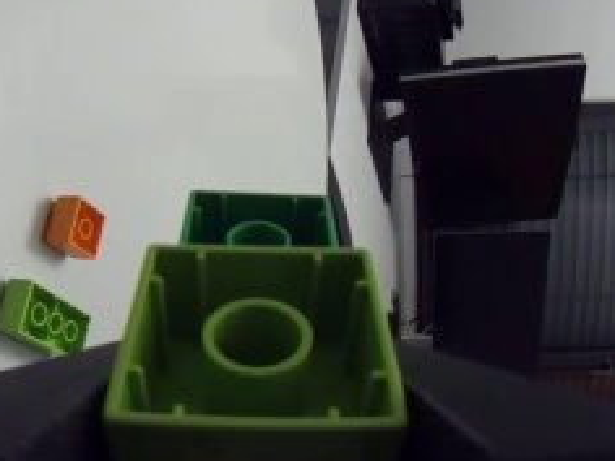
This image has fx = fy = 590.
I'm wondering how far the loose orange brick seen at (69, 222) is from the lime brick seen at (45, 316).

6.0 cm

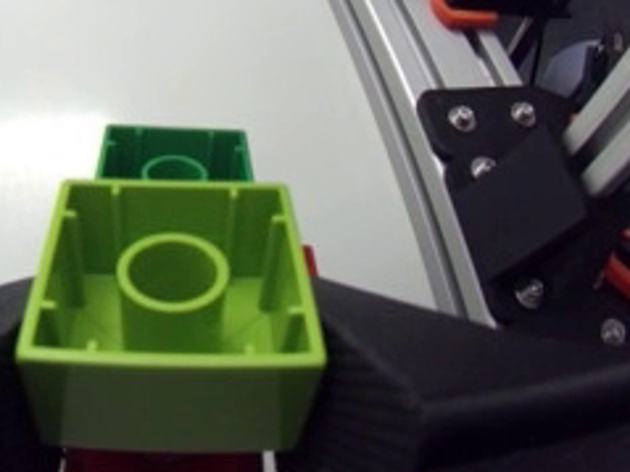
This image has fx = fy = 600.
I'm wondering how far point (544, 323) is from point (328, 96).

17.0 cm

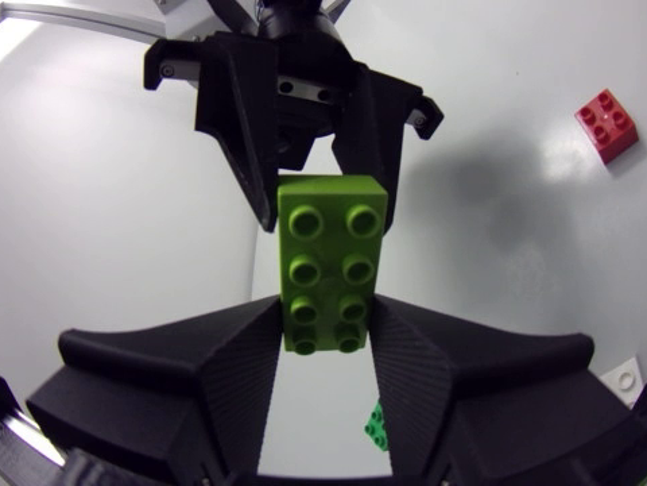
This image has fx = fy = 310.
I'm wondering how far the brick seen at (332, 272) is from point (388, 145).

6.4 cm

